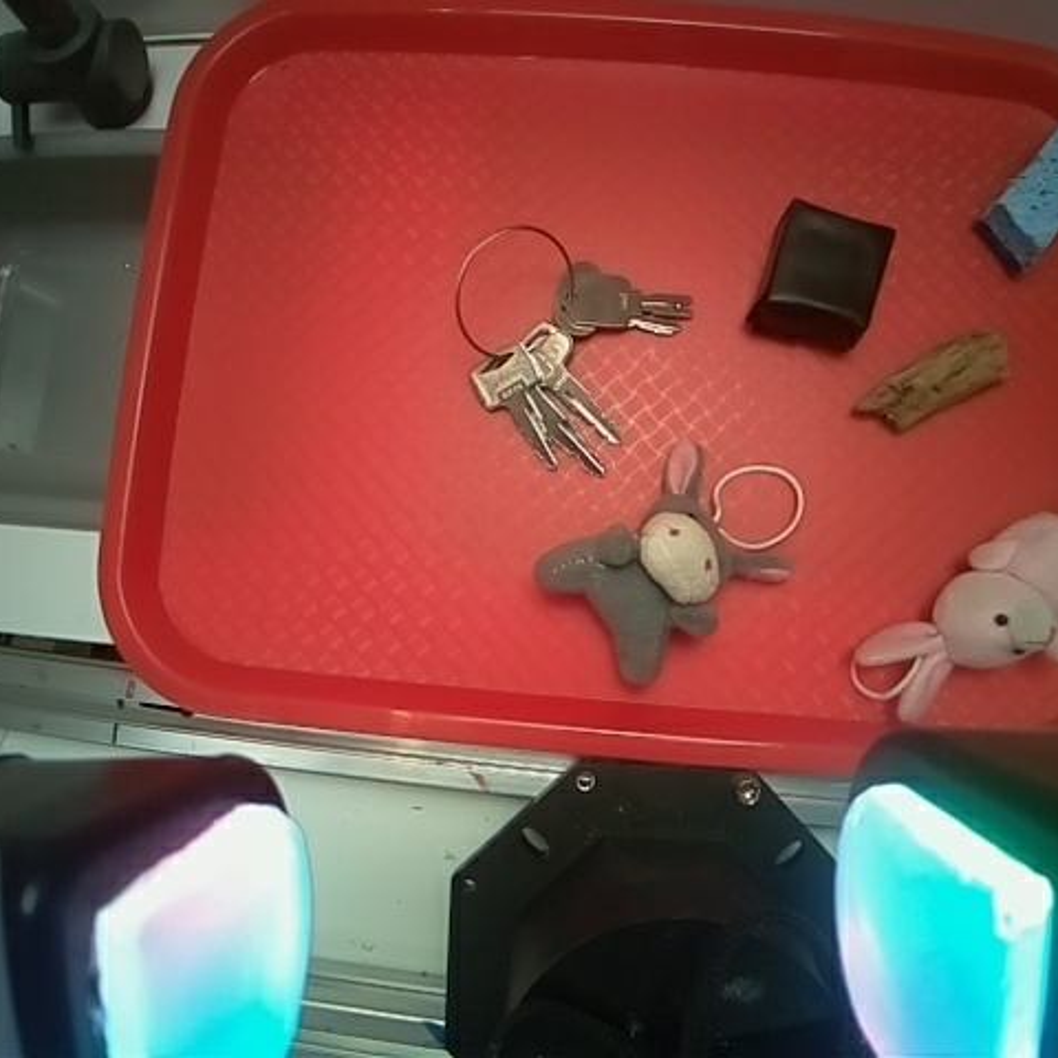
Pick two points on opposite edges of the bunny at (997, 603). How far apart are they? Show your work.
Actual size ~ 4.3 cm
Opposite edges: (976, 547), (1020, 660)
Size in pixels = sqrt((1020 - 976)**2 + (660 - 547)**2) = 121 px
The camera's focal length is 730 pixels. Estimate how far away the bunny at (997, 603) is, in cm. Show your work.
Distance = focal length * actual size / size in pixels = 730 * 4.3 / 121 = 25.9 cm
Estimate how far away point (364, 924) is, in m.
0.279
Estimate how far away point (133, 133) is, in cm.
31.5
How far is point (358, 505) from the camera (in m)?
0.292
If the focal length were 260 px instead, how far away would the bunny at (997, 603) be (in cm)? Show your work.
Distance = focal length * actual size / size in pixels = 260 * 4.3 / 121 = 9.2 cm
